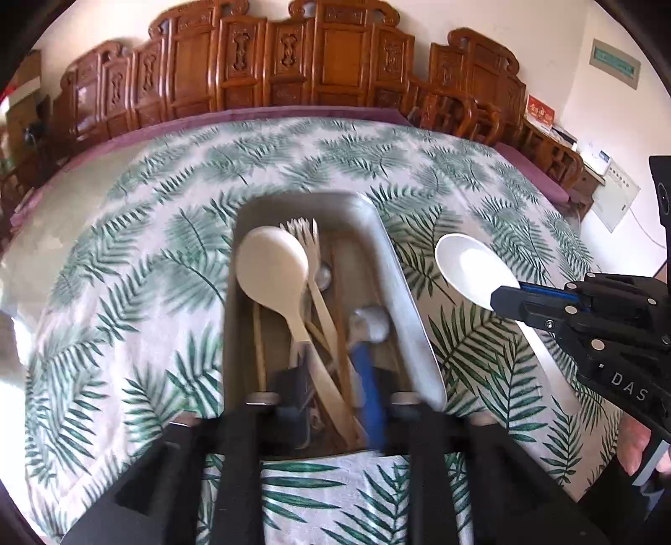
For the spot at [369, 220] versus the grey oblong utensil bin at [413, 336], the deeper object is the spot at [369, 220].
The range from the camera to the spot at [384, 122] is 88.9 centimeters.
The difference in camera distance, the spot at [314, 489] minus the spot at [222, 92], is -72.3 centimeters.
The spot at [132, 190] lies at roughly 30.8 centimeters from the camera.
